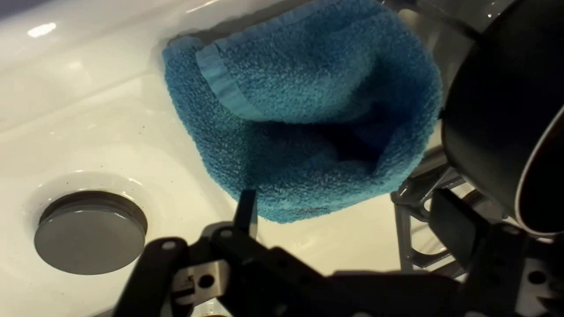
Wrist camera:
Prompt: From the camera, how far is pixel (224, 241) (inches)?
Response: Relative to the camera, pixel (224, 241) sits at a depth of 4.3 inches.

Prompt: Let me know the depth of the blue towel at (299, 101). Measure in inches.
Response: The camera is separated from the blue towel at (299, 101) by 7.3 inches.

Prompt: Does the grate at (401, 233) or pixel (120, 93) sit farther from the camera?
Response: Comparing pixel (120, 93) and the grate at (401, 233), the more distant object is the grate at (401, 233).

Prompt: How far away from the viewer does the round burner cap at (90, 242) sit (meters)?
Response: From the lens, the round burner cap at (90, 242) is about 0.268 meters away.

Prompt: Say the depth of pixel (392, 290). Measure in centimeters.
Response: Measured from the camera, pixel (392, 290) is 8.9 centimeters away.

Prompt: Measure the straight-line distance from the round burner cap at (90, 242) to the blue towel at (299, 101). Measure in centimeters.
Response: A straight line from the round burner cap at (90, 242) to the blue towel at (299, 101) would be 21.4 centimeters long.

